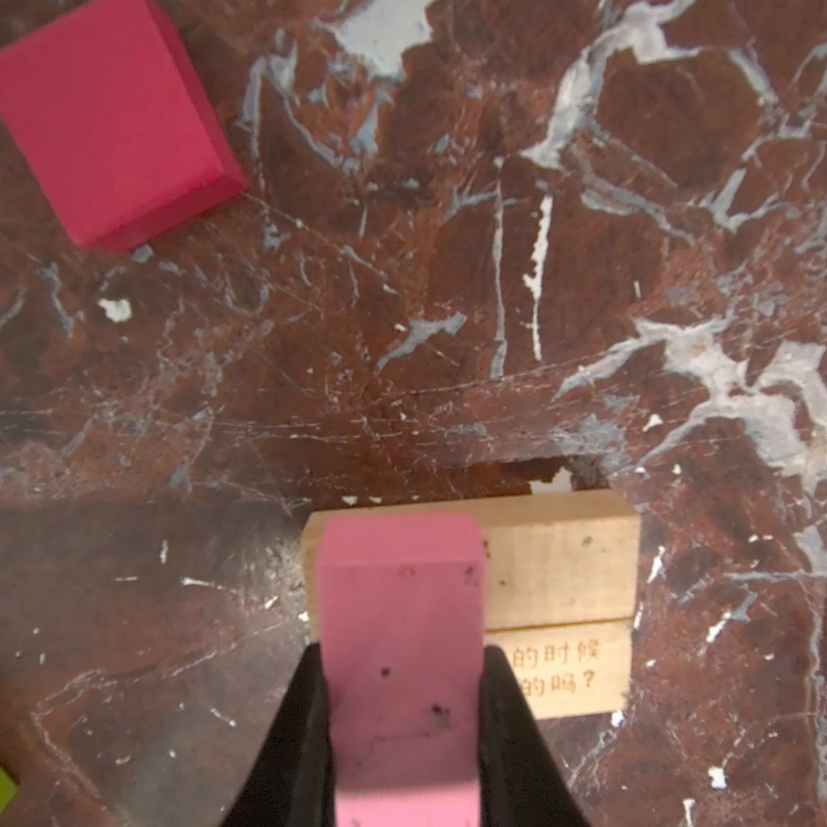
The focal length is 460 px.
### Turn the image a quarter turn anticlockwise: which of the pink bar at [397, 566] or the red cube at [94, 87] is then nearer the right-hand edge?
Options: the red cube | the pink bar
the pink bar

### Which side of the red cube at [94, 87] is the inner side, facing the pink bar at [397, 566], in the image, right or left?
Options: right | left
right

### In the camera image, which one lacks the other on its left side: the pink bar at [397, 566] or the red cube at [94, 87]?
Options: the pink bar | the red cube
the red cube

